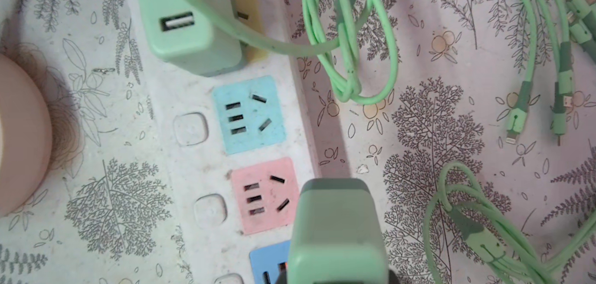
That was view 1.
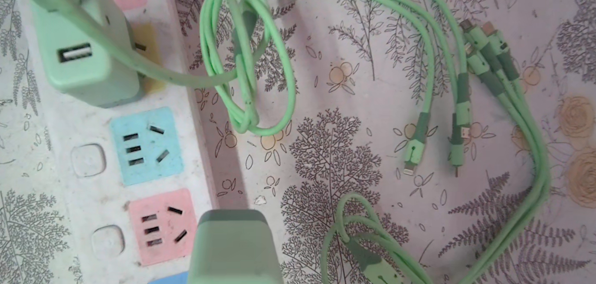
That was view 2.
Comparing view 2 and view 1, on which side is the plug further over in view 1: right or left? right
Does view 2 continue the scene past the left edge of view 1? no
